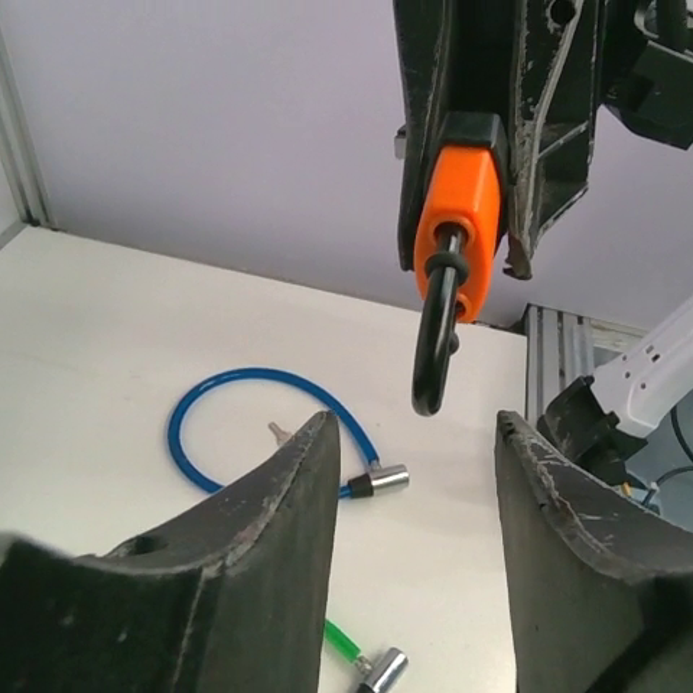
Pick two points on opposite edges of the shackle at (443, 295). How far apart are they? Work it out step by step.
True span ≈ 4.8 cm
Edge pixels: (427, 417), (453, 226)
Apparent span = √((453 − 427)² + (417 − 226)²) = 193 px
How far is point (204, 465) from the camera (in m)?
0.632
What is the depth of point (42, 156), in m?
0.842
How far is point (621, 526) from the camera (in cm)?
8.0
